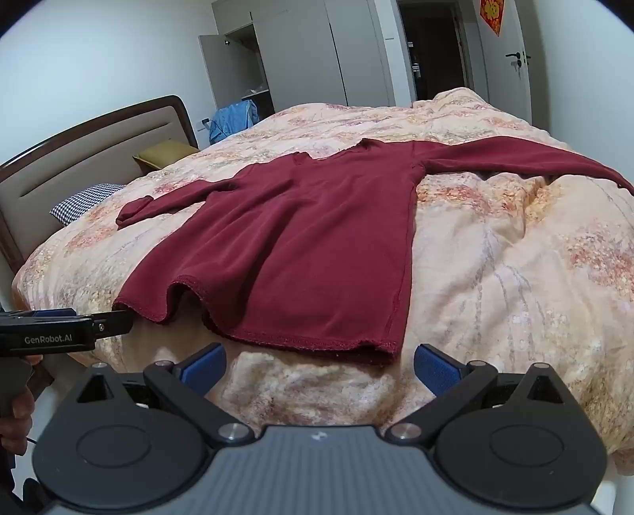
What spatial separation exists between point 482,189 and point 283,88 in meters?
3.117

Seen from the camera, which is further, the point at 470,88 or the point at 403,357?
the point at 470,88

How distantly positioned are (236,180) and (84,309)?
378 millimetres

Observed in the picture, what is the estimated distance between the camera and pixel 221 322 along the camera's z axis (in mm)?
228

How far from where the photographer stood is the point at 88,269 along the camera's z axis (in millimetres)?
423

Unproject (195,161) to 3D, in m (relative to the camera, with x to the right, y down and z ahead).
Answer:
(-0.537, -0.488, 1.123)

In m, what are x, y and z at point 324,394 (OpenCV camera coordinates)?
(0.003, 0.083, 0.193)

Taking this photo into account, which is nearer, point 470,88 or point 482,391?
point 482,391

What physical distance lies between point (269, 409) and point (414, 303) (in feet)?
0.438

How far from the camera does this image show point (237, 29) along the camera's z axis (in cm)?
238.8

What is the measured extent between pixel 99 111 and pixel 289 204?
2.256 m

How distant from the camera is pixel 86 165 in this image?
130.2cm

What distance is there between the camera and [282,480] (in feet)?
0.138

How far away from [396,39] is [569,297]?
10.047 feet

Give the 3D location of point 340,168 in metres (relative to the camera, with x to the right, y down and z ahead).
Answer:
(0.035, -0.186, 0.495)

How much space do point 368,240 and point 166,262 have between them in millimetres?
233

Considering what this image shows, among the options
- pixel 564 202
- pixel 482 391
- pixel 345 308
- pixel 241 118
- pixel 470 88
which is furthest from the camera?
pixel 470 88

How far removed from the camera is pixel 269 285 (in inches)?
9.69

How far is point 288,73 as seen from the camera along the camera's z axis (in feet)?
8.520

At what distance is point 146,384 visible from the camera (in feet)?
0.241

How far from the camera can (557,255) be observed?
208 millimetres

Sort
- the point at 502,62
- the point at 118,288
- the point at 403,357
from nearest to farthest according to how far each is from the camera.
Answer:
the point at 403,357, the point at 118,288, the point at 502,62

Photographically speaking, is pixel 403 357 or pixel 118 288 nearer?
pixel 403 357
